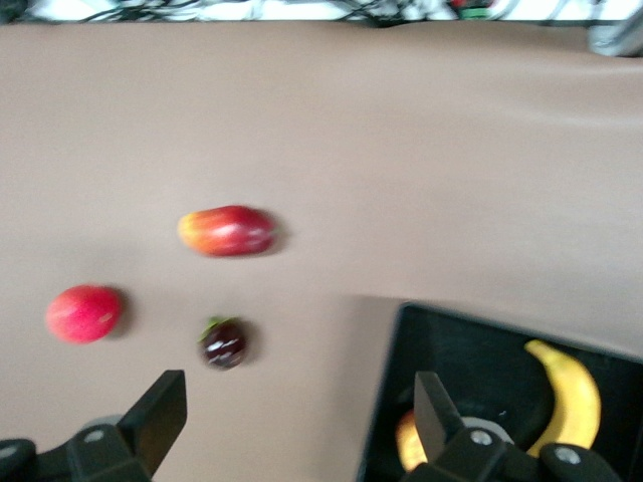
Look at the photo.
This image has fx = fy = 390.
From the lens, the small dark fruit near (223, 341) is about 47.3 centimetres away.
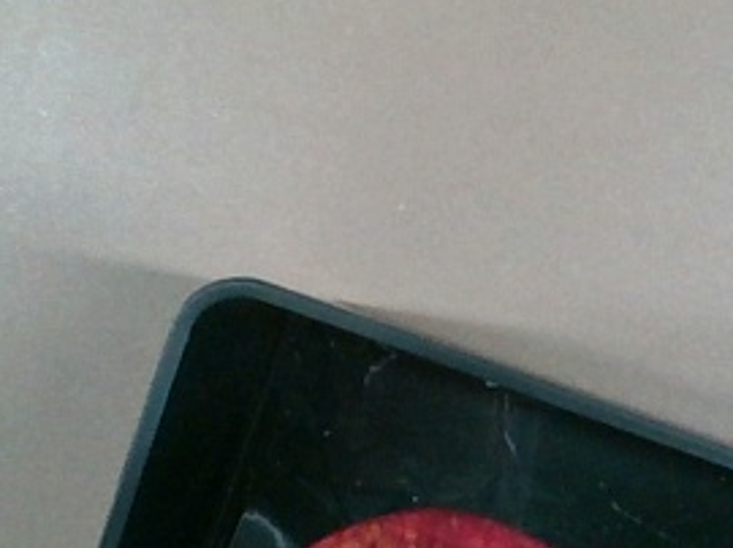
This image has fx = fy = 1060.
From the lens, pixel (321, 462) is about 31.6 centimetres away.
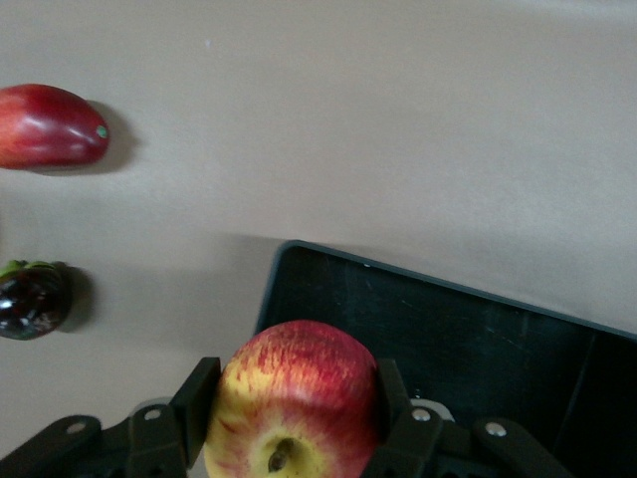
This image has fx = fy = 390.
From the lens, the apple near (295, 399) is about 12.9 centimetres away.
